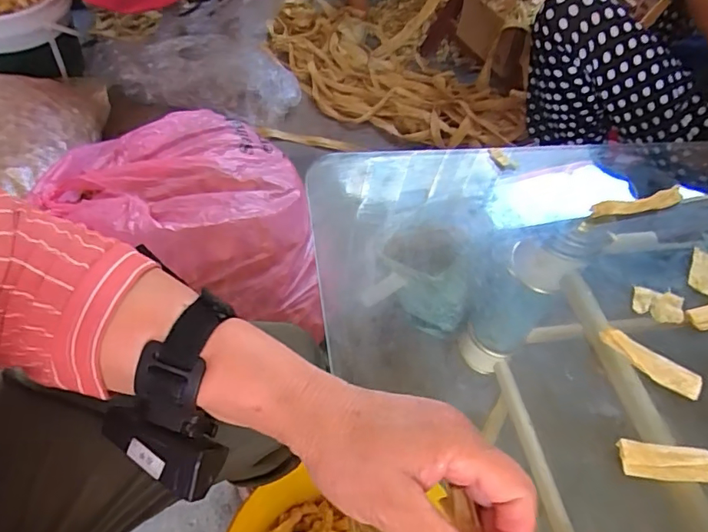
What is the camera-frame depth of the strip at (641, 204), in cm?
48.6
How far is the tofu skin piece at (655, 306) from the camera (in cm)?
42.1
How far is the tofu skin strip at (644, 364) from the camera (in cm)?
38.2
